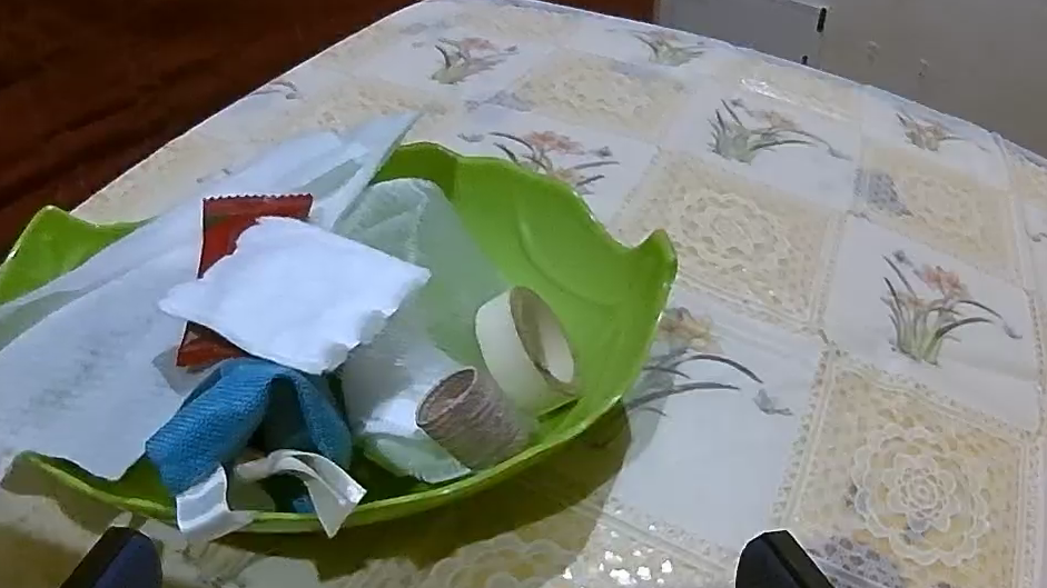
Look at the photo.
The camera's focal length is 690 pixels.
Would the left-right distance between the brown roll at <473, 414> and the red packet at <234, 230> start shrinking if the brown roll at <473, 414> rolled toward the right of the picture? no
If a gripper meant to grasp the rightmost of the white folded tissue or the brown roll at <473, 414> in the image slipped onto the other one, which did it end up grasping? the white folded tissue
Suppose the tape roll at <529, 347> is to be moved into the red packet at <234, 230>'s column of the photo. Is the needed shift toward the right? no
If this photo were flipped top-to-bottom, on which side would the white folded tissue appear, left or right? left
